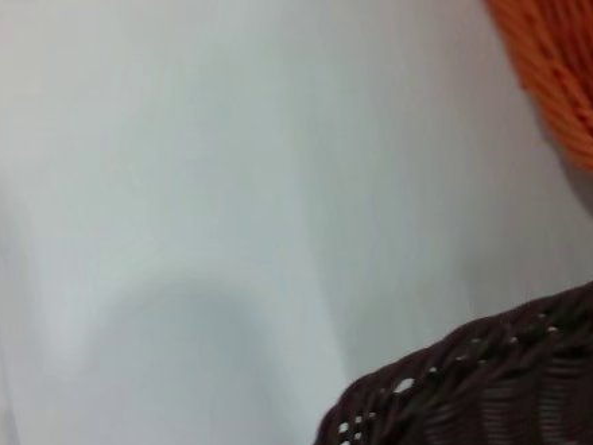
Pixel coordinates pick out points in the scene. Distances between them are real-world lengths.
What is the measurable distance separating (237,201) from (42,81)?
0.353 ft

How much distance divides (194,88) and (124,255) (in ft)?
0.269

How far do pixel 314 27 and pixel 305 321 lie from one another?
0.134 meters

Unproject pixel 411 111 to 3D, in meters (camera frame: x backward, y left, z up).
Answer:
(-0.360, -0.051, 0.049)

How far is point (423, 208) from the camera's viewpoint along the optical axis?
34.9 cm

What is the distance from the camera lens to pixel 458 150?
0.355 metres

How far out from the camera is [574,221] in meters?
0.345

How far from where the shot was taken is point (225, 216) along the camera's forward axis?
1.158ft

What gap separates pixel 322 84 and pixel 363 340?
11.5 centimetres

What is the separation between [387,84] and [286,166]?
0.192ft

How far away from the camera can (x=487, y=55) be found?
0.365 m

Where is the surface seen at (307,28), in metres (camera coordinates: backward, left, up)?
(-0.372, -0.005, 0.088)

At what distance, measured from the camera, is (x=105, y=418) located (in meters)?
0.335

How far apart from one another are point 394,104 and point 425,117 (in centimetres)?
1.5

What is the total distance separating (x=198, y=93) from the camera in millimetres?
367

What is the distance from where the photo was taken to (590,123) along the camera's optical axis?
0.266 m

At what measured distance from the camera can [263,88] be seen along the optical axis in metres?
0.367

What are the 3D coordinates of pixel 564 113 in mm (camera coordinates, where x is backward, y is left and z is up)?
(-271, -88, 36)
